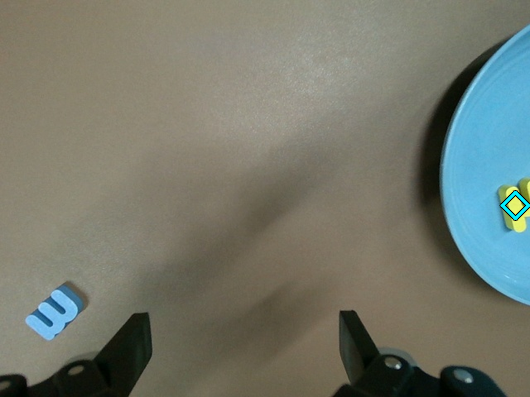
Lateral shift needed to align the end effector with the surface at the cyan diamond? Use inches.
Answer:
For the surface at the cyan diamond: 7 in right.
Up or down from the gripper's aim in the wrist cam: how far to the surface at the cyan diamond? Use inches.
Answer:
Jog 2 in up.
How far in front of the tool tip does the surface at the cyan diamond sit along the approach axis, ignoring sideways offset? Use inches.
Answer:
About 2 in along the axis.
